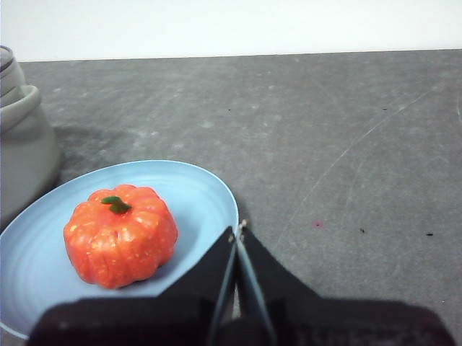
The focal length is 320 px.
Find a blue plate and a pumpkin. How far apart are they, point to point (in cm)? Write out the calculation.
Blue plate: pixel (195, 195), depth: about 32.9 cm
Pumpkin: pixel (120, 235), depth: about 22.4 cm
Offset across the image: about 4.3 cm
Depth offset = 32.9 - 22.4 = 10.5 cm
Straight-line distance = sqrt(offset across the image^2 + depth offset^2) = sqrt(4.3^2 + 10.5^2) = 11.3 cm
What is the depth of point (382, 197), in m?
0.313
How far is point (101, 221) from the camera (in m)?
0.231
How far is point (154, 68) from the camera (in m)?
0.710
